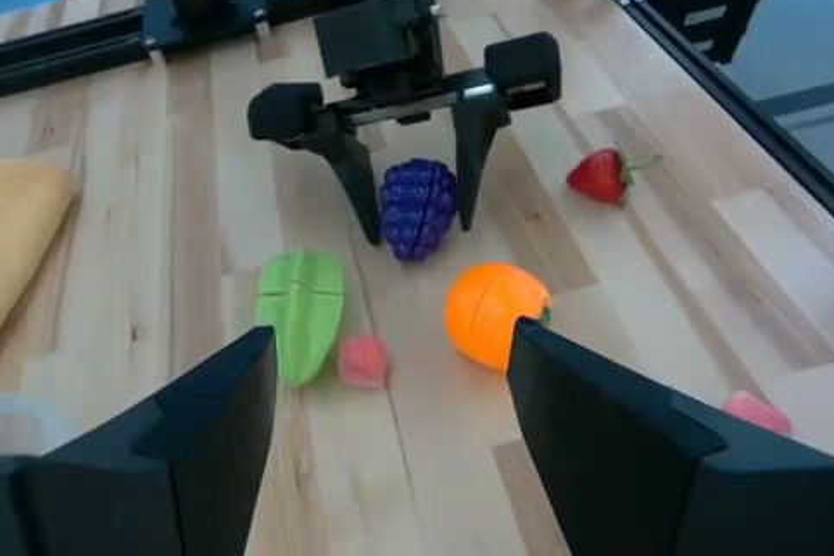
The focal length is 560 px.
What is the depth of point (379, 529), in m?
0.260
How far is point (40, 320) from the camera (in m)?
0.372
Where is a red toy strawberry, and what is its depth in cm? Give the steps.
Position in the image: (598, 178)
Endpoints: (592, 152), (630, 185)
Apparent span = √((630 - 592)² + (185 - 152)²) = 50 px
True span ≈ 3.0 cm
Distance from the camera = focal length · true span / apparent span = 560 · 3.0 / 50 = 33.6 cm
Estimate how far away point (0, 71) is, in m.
0.552
